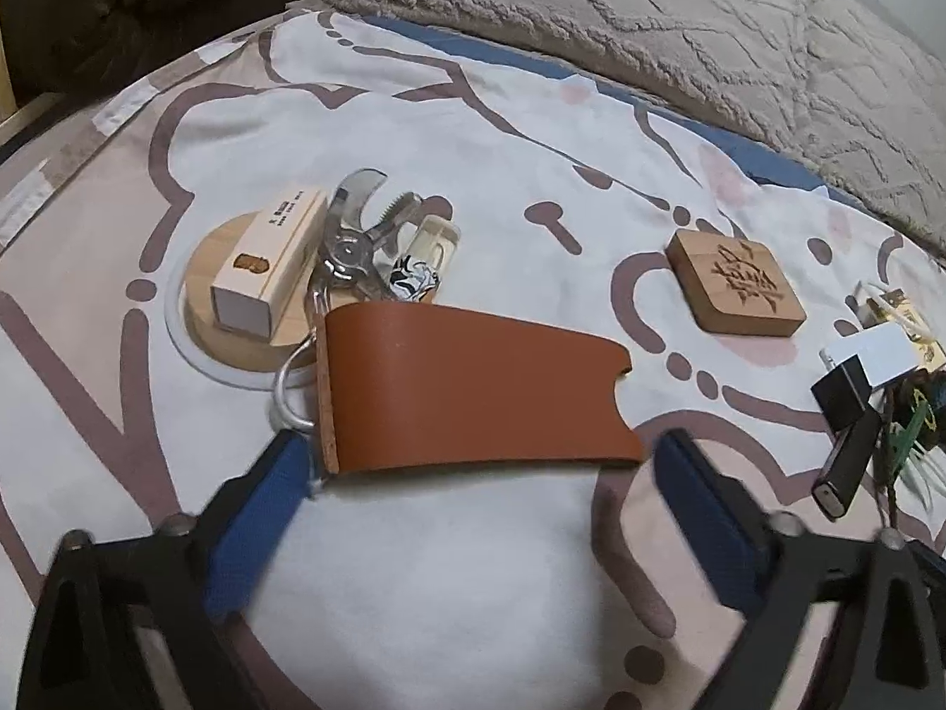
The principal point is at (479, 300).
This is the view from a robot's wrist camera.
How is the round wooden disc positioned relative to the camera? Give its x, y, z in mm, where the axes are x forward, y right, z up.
(119, -71, -12)
